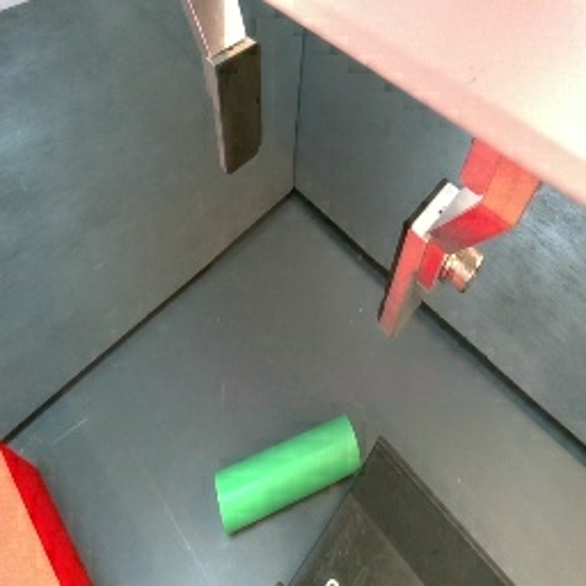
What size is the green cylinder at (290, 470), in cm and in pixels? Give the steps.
Actual size ≈ 10.0 cm
Endpoints: (218, 506), (356, 438)
Size in pixels = sqrt((356 - 218)^2 + (506 - 438)^2) = 154 px
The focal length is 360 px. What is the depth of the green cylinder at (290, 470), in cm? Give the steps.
Depth = focal length * actual size / size in pixels = 360 * 10.0 / 154 = 23.4 cm
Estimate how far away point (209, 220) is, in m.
0.356
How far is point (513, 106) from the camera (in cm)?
5.9
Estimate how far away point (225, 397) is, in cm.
30.2
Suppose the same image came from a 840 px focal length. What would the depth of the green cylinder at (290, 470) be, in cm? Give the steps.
Depth = focal length * actual size / size in pixels = 840 * 10.0 / 154 = 54.5 cm
